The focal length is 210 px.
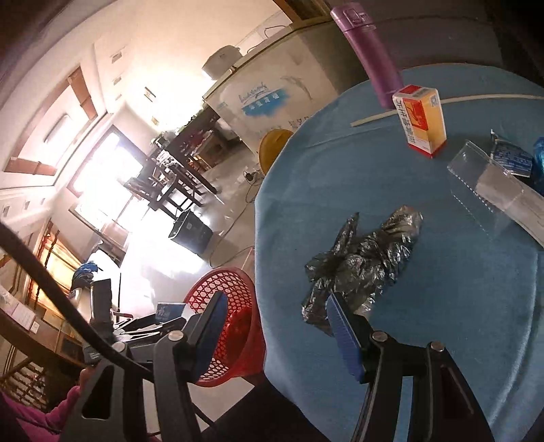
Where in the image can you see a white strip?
[442,102]

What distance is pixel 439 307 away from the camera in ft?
0.411

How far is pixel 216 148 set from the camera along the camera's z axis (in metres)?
3.080

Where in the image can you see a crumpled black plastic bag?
(364, 258)

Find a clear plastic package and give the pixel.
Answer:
(490,190)

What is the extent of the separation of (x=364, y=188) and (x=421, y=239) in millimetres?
104

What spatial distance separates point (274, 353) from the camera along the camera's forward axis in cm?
19.7

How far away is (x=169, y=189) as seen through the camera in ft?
7.094

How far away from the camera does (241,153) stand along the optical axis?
254.8 cm

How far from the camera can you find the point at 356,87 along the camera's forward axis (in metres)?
0.444

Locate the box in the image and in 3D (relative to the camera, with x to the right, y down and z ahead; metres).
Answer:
[168,310], at (-0.188, 0.130, 0.316)

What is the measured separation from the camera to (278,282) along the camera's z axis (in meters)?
0.243

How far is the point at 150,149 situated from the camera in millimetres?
4059

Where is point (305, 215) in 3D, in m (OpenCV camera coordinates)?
(0.042, -0.030, 0.277)

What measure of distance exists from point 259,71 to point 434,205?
3.767ft

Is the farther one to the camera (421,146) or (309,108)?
(309,108)

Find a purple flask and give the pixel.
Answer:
(371,51)

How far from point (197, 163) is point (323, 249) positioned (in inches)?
127.04

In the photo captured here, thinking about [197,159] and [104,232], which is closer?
[197,159]

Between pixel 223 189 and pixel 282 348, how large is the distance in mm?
2141

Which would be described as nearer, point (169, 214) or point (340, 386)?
point (340, 386)

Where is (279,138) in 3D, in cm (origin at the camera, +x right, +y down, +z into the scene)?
(2.9, -53.5, 103.2)

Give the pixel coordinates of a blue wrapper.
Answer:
(513, 154)
